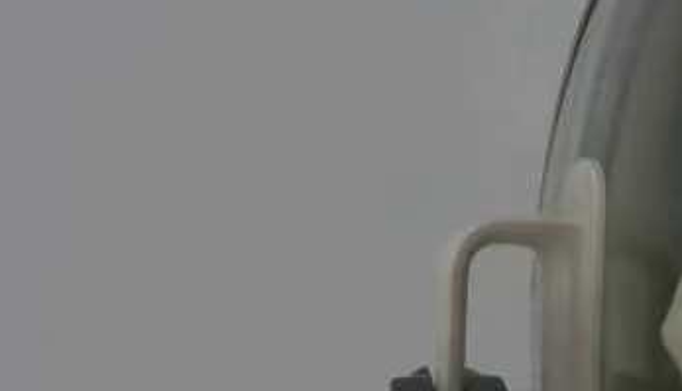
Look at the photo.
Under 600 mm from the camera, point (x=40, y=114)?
yes

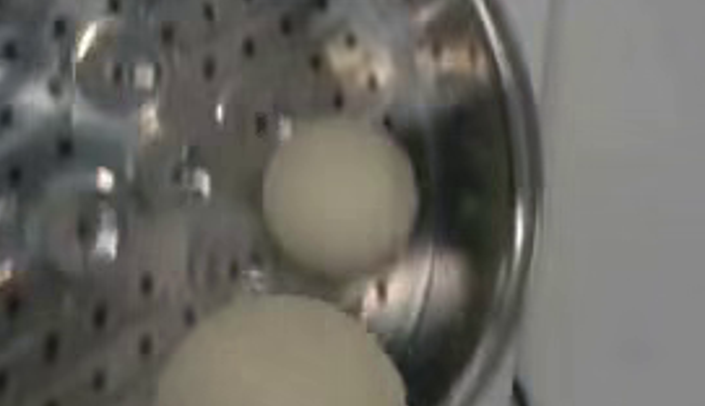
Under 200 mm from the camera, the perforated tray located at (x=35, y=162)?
no

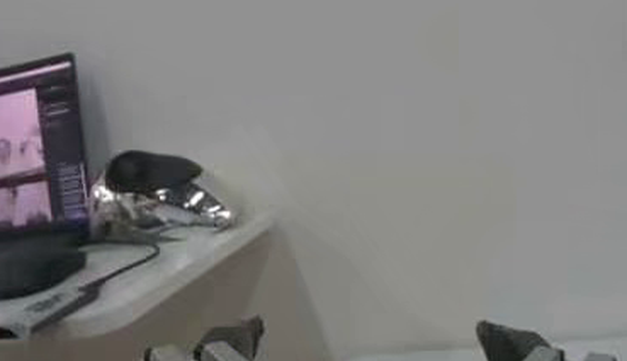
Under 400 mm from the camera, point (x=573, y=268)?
no

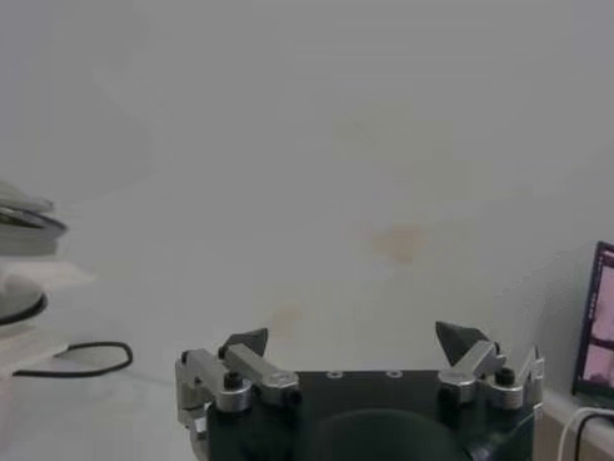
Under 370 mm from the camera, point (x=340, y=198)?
no

